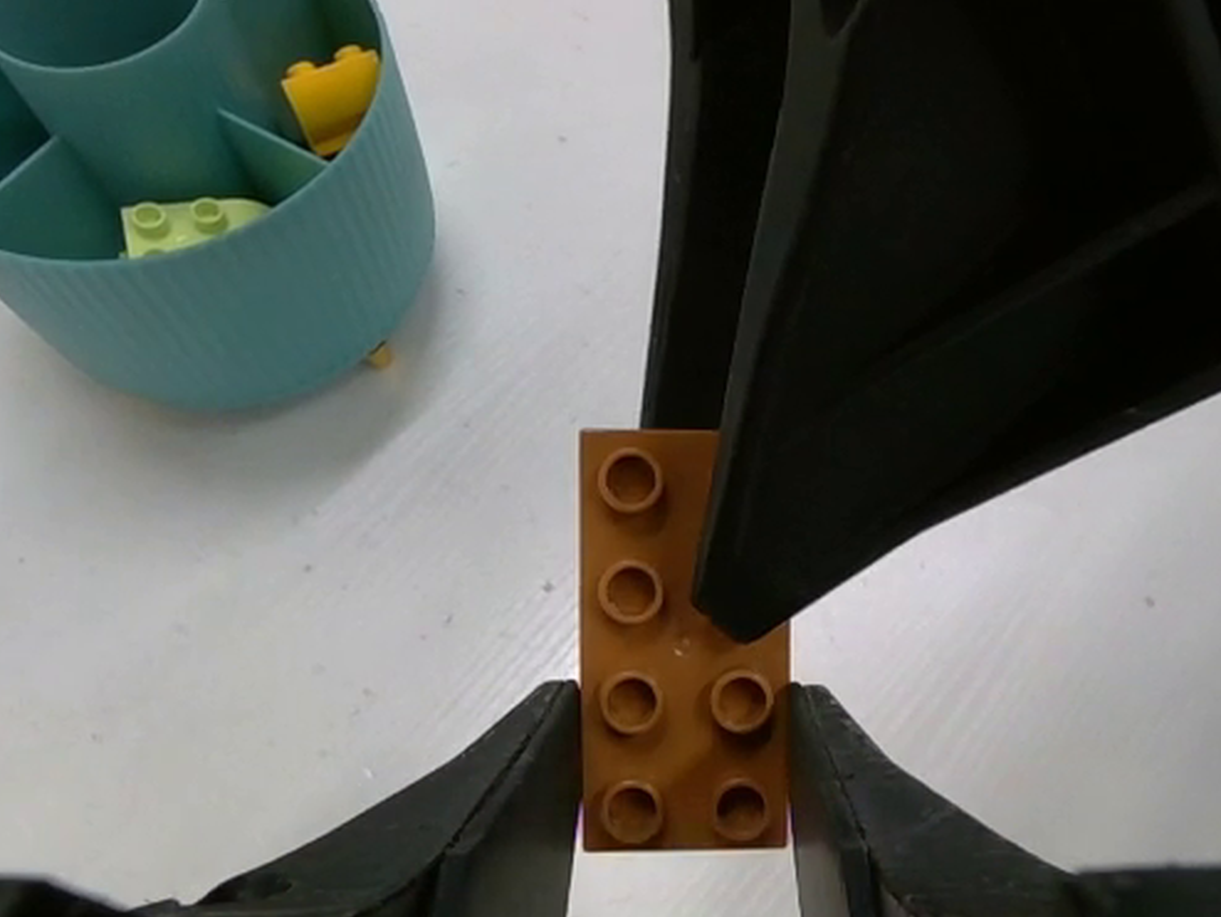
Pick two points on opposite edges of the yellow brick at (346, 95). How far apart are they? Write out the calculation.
Actual size ≈ 2.8 cm
Edge pixels: (296, 117), (378, 82)
Apparent size = √((378 - 296)² + (117 - 82)²) = 89 px
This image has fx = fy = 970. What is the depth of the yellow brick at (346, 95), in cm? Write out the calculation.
Distance from the camera = focal length × actual size / apparent size = 970 × 2.8 / 89 = 30.5 cm
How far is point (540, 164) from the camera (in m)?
0.401
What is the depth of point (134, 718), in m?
0.310
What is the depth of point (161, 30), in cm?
30.4
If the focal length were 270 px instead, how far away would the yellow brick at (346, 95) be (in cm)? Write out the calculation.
Distance from the camera = focal length × actual size / apparent size = 270 × 2.8 / 89 = 8.5 cm
